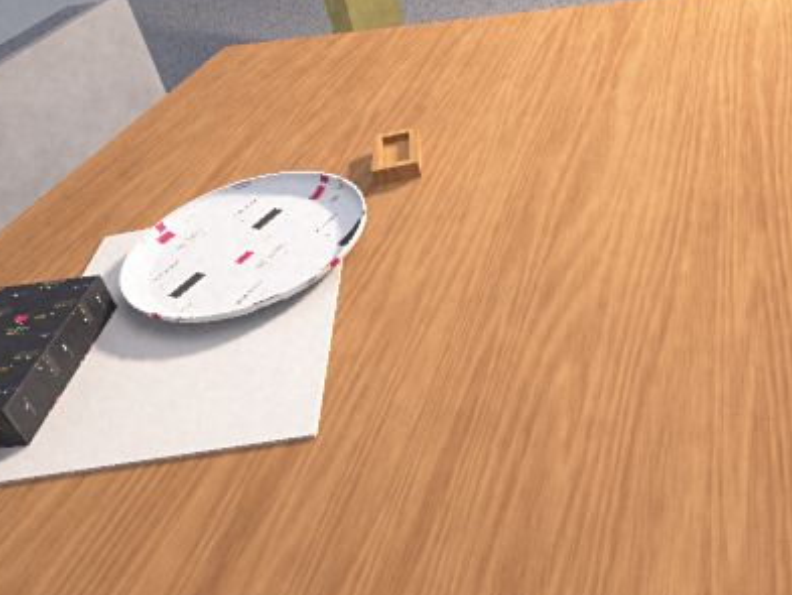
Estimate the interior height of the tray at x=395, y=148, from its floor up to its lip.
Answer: about 0.9 cm
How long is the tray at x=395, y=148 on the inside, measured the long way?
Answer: about 6.2 cm
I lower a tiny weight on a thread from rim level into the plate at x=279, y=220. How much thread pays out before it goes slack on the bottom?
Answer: about 1.4 cm
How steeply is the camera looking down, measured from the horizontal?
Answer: about 35 deg
